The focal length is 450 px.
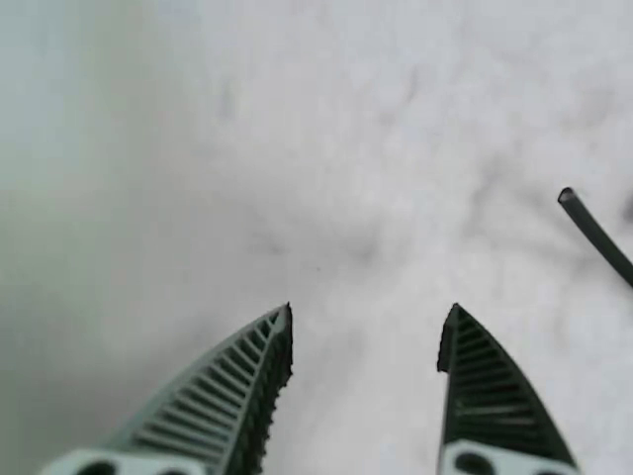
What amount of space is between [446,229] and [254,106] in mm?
70

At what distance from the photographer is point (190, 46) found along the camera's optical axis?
0.14m

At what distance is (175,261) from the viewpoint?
14.4 cm

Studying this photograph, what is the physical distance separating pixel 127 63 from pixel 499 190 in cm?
12.1

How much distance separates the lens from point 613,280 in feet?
0.43

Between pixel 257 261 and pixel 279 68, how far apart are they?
60 mm

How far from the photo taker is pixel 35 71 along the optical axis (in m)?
0.15

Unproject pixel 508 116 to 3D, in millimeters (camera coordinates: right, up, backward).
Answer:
(59, 34, -133)

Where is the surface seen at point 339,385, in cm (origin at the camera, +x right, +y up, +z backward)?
(1.0, -4.8, -14.1)

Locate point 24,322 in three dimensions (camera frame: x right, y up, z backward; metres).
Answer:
(-0.094, -0.030, -0.150)

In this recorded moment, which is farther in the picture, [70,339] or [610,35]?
[70,339]

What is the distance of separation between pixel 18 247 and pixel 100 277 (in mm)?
30

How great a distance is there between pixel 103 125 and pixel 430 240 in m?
0.11

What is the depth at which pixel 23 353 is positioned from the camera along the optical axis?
0.15 m

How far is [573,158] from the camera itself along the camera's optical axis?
132mm

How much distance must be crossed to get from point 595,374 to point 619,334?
14 mm

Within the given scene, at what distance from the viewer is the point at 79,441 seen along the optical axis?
5.92 inches

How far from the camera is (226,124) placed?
141 mm

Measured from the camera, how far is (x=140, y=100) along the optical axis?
0.14 meters
